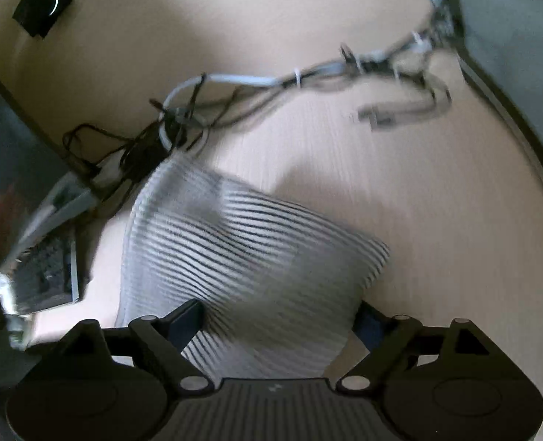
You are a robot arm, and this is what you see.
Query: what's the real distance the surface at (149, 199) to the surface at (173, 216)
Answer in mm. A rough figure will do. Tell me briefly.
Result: Just about 20mm.
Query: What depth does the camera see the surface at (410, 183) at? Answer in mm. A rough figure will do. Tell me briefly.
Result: Close to 191mm.
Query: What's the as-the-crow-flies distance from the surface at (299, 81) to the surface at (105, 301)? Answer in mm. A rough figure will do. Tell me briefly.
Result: 356mm or so.
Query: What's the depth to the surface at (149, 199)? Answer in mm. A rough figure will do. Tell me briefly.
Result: 138mm, roughly.
